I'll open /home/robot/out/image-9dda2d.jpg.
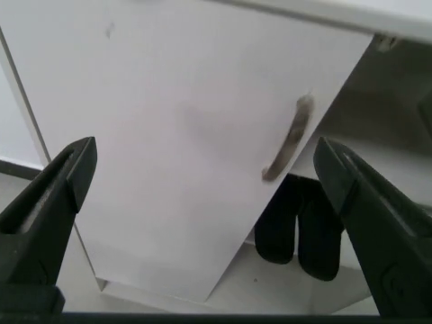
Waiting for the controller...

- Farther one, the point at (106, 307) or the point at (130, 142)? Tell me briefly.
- The point at (106, 307) is more distant.
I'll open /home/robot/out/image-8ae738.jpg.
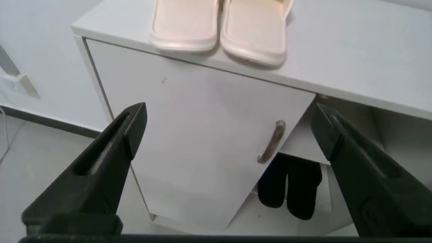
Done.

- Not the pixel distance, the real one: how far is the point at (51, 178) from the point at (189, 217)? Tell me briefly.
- Roughly 54.7 cm.
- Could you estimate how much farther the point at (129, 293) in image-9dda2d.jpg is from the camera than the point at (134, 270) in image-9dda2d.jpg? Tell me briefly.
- That's about 9.8 cm.
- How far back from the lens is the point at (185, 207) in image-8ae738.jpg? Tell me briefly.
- The point at (185, 207) in image-8ae738.jpg sits about 63.7 cm away.
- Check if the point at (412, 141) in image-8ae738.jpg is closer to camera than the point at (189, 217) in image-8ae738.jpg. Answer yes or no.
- yes
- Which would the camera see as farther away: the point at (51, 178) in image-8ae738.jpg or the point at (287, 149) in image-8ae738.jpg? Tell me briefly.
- The point at (51, 178) in image-8ae738.jpg, it's more distant.
